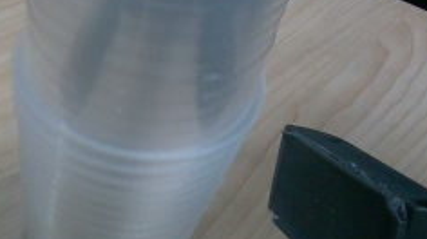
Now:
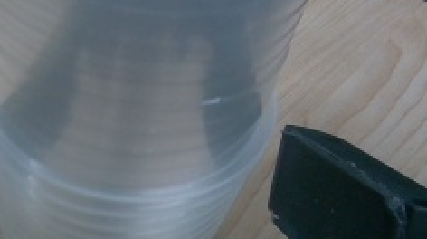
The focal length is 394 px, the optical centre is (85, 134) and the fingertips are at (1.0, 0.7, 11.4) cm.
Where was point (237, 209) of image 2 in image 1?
[231, 188]
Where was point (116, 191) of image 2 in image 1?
[130, 148]
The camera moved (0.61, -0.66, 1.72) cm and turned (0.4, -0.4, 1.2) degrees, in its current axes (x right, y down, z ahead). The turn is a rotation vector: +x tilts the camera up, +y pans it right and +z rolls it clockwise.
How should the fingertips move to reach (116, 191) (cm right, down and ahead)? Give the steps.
Match in image 1: (130, 148)
Lens distortion: small
Without the rotation = (130, 148) rotated by (-0.4, 0.4, -1.2) degrees = (133, 150)
Parallax in y = 150 - 191 = -41 px
Pixels from centre = 150 - 134 = 16 px
Depth = (focal length · move down - pixels from centre · move ahead) / parallax = (394 · (-0.66) - 16 · 1.72) / (-41) = (-260.04 - 27.52) / (-41) = -287.56 / (-41) = 7.0 cm
Right of the camera = (x - centre x) · depth / focal length = (116 - 85) · 7.0 / 394 = 0.6 cm
Down from the camera = (y - centre y) · depth / focal length = (191 - 134) · 7.0 / 394 = 1.0 cm
From the fingertips = (right, down, depth) - fingertips = (0.6, 1.0, 7.0) - (1.0, 0.7, 11.4) = (-0.4, 0.3, -4.4) cm
Between the fingers? maybe
